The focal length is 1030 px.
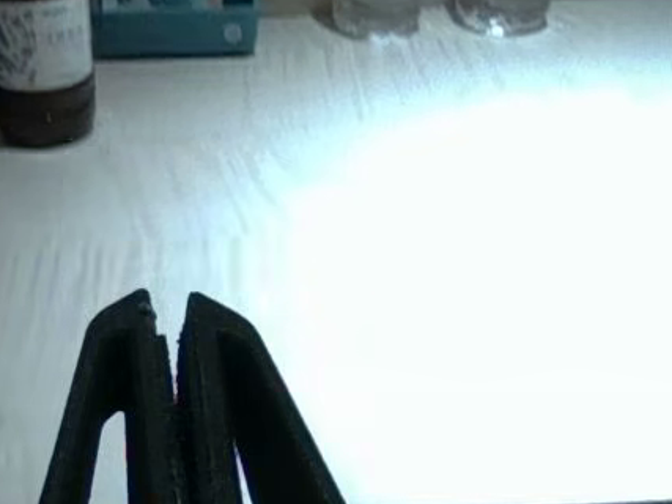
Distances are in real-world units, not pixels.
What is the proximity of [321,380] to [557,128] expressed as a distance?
0.949ft

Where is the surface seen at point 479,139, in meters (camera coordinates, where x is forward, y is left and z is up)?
(0.648, -0.078, 0.064)

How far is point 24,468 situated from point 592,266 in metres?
0.292

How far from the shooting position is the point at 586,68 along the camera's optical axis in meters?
0.749

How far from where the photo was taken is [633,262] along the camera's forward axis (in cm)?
53.8

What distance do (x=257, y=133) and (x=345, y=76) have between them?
0.351ft

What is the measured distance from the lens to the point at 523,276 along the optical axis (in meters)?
0.521

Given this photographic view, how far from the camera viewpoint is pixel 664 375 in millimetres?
461

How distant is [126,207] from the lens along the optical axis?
0.557 metres

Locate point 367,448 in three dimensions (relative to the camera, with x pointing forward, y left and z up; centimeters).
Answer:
(40.7, -1.1, -7.6)

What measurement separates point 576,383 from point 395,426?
81 millimetres

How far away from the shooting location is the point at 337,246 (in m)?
0.533

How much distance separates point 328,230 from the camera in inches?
21.46

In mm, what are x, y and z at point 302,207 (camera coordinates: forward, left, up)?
(567, 20, 23)

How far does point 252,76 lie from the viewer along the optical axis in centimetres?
72.1

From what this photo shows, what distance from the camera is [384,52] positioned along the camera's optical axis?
0.765m
